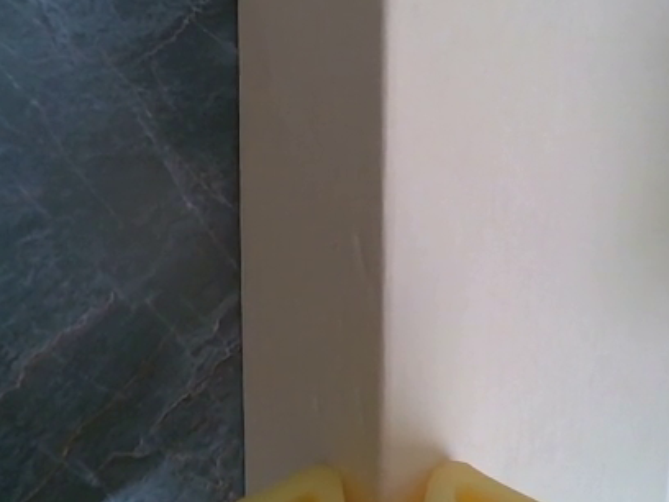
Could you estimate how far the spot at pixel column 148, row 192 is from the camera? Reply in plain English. About 9.8 cm from the camera.
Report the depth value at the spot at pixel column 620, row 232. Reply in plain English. 12.0 cm from the camera.
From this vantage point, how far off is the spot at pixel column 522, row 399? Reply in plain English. Looks like 10.3 cm.
